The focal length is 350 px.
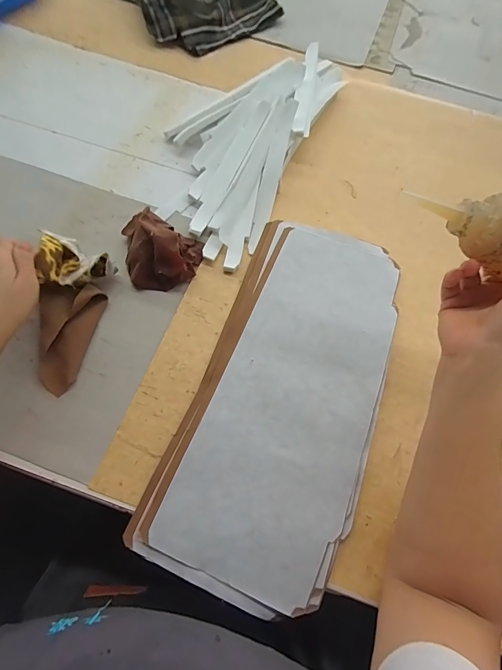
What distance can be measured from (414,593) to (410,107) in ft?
2.291

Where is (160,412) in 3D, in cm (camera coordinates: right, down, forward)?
(-10.1, 8.7, 39.1)

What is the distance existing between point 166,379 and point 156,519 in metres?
0.144

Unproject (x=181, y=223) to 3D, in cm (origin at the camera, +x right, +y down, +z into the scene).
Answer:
(-9.8, -15.7, 49.7)

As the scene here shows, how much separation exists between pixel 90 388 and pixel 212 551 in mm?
214

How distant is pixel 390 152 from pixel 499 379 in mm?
444

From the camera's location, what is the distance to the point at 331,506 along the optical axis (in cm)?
35.3

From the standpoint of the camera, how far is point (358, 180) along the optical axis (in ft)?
1.812

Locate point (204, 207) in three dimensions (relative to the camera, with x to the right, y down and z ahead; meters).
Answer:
(-0.066, -0.182, 0.500)

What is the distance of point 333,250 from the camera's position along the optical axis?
485mm

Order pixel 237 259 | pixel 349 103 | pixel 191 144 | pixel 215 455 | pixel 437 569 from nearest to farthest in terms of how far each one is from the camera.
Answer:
pixel 437 569 → pixel 215 455 → pixel 237 259 → pixel 191 144 → pixel 349 103

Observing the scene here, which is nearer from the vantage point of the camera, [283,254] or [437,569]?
[437,569]

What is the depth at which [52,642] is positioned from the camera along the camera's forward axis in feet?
0.726

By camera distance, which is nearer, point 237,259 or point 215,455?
point 215,455

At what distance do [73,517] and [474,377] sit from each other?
0.533m

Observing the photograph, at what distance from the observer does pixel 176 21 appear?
2.037 feet

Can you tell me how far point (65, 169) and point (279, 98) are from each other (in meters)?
0.347

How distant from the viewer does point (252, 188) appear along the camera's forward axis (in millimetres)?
513

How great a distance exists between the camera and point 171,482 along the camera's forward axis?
1.157ft

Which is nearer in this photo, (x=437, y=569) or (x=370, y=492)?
(x=437, y=569)

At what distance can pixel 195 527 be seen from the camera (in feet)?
1.099

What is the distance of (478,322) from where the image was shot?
0.980 ft

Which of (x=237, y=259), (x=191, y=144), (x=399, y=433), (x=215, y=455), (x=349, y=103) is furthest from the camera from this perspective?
(x=349, y=103)
